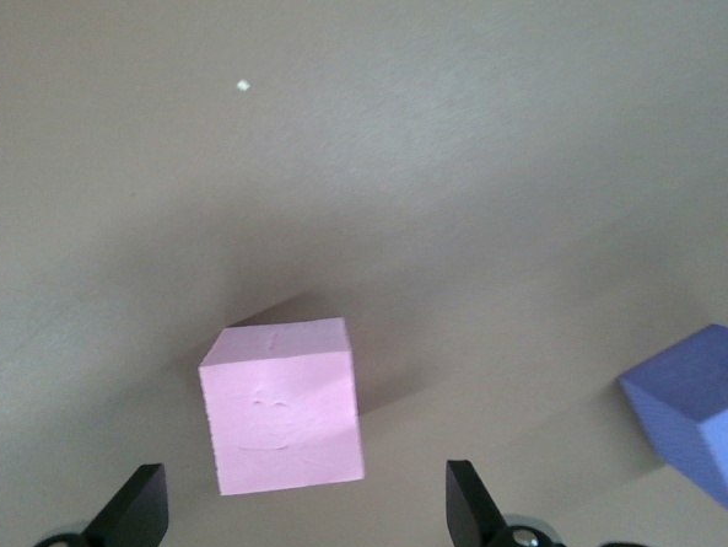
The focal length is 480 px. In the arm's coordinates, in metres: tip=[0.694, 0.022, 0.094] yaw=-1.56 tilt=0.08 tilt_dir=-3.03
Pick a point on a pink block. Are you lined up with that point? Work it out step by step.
Pink block: at (276, 381)
Going straight down, the gripper lands at: (311, 419)
Gap right in the picture: about -0.014 m
Gap up in the picture: about 0.017 m
Picture right, in the arm's axes = (cos(yaw), sin(yaw)) = (cos(-1.56), sin(-1.56)) = (0.011, -1.000)
Picture up, in the arm's axes = (-sin(yaw), cos(yaw)) = (1.000, 0.011)
Move = gap right * picture right + gap up * picture up = -0.014 * (0.011, -1.000) + 0.017 * (1.000, 0.011) = (0.017, 0.014) m
Target = tip + move = (0.694, 0.022) + (0.017, 0.014) = (0.711, 0.036) m
Length of the move = sqrt(0.017^2 + 0.014^2) = 0.022 m
Lined up (within 0.02 m)? 0.022 >= 0.02, so no
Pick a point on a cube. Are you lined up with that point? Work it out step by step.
Cube: at (677, 390)
Going straight down, the gripper lands at: (311, 419)
Gap right in the picture: about 0.180 m
Gap up in the picture: about -0.003 m
Picture right, in the arm's axes = (cos(yaw), sin(yaw)) = (cos(-1.56), sin(-1.56)) = (0.011, -1.000)
Picture up, in the arm's axes = (-sin(yaw), cos(yaw)) = (1.000, 0.011)
Move = gap right * picture right + gap up * picture up = 0.180 * (0.011, -1.000) + (-0.003) * (1.000, 0.011) = (-0.001, -0.180) m
Target = tip + move = (0.694, 0.022) + (-0.001, -0.180) = (0.693, -0.158) m
Length of the move = sqrt((-0.001)^2 + (-0.180)^2) = 0.180 m
Lined up (within 0.02 m)? 0.180 >= 0.02, so no
